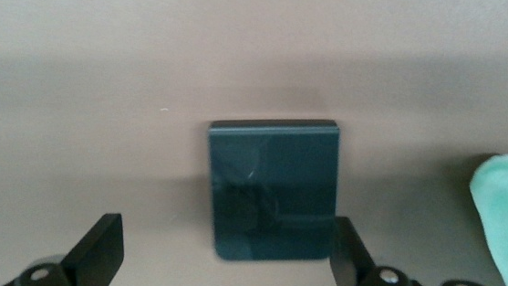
Are my finger tips less than 0.02 m off from the black phone at (x=274, y=185)?
(A) Yes
(B) No

B

